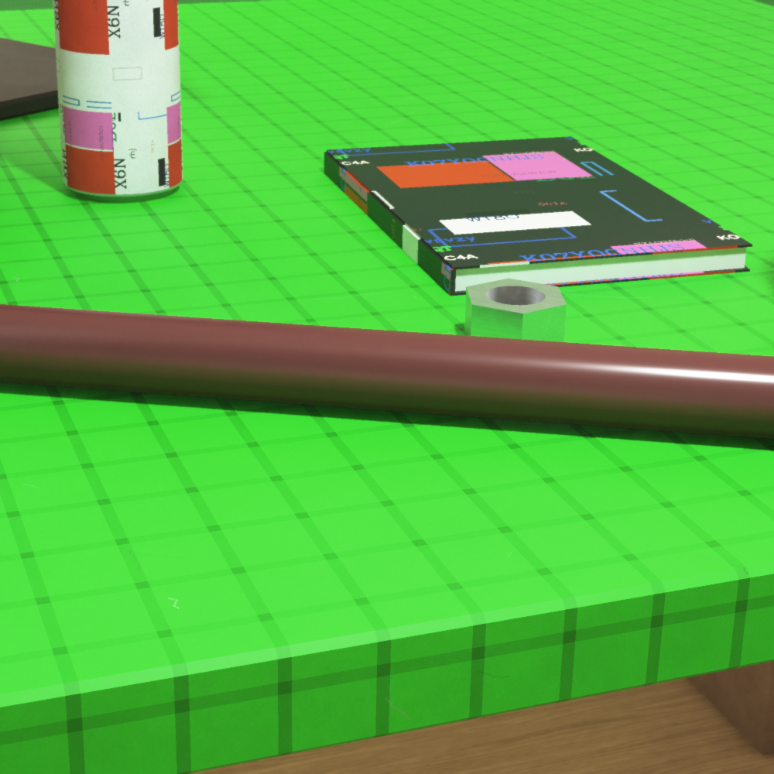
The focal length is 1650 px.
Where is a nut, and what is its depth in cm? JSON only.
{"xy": [515, 310], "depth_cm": 54.9}
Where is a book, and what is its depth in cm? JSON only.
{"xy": [529, 214], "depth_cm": 67.7}
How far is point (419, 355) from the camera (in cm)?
49.5
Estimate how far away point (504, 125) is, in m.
0.872
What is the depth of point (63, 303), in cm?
59.8
